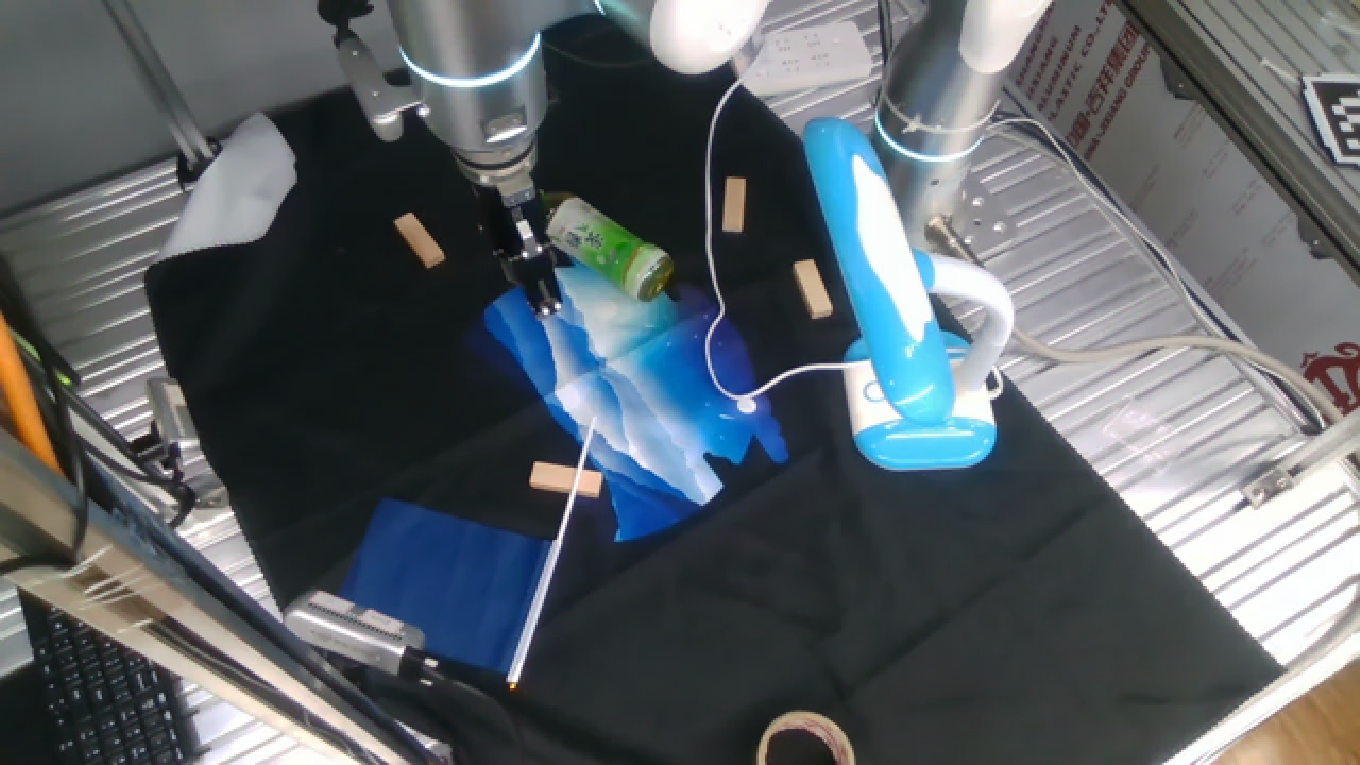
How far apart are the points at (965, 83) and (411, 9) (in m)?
0.58
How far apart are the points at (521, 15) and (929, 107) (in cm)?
51.4
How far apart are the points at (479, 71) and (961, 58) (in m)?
0.51
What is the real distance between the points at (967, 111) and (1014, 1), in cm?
14.9
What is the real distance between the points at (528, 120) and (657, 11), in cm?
16.3
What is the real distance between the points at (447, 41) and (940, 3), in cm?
50.1
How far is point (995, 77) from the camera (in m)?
0.99
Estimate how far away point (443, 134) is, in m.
0.74
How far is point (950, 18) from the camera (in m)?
0.92
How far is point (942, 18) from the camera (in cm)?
93.4
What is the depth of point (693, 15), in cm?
61.7
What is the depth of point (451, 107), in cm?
71.0
